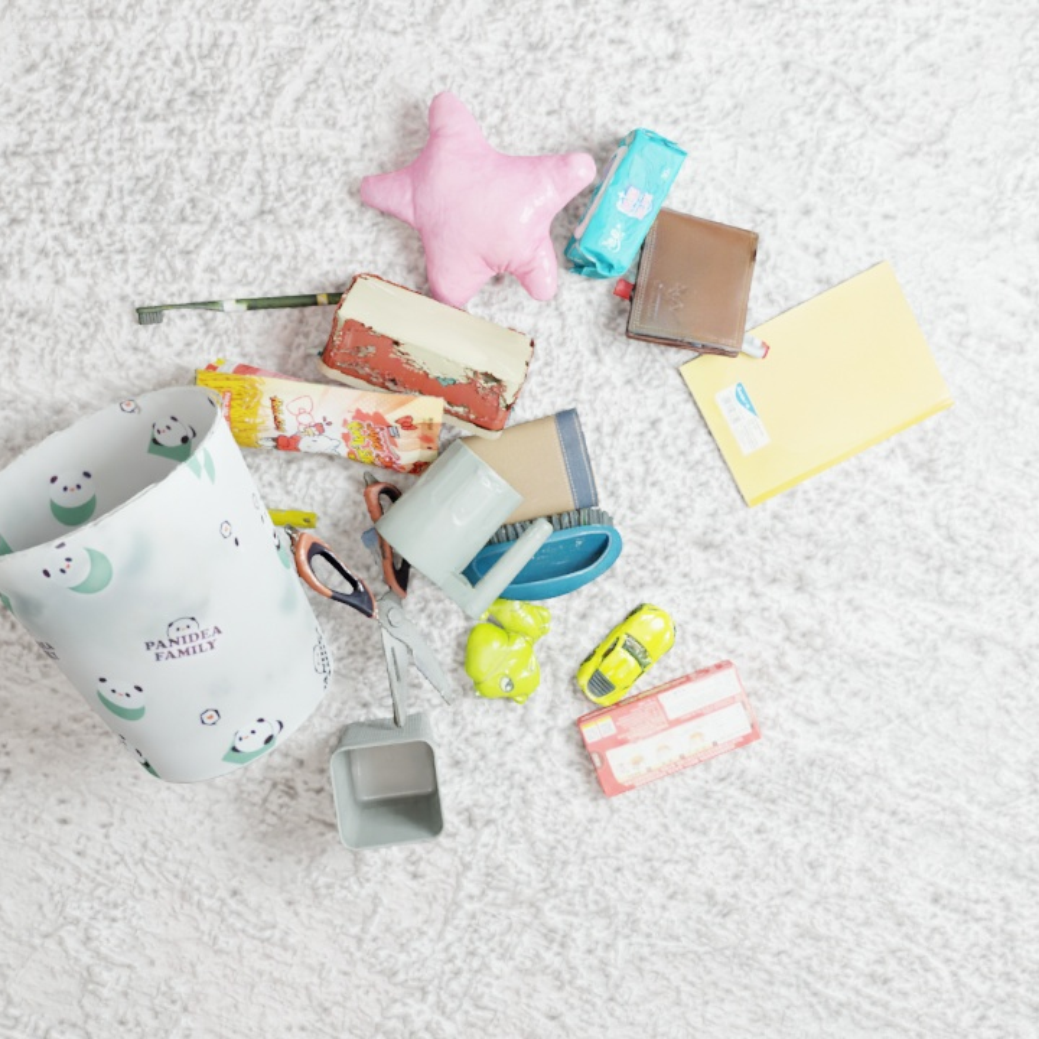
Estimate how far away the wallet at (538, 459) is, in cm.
117.1
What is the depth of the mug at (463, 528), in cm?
111.3
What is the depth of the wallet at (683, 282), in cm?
114.0
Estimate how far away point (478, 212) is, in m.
1.088
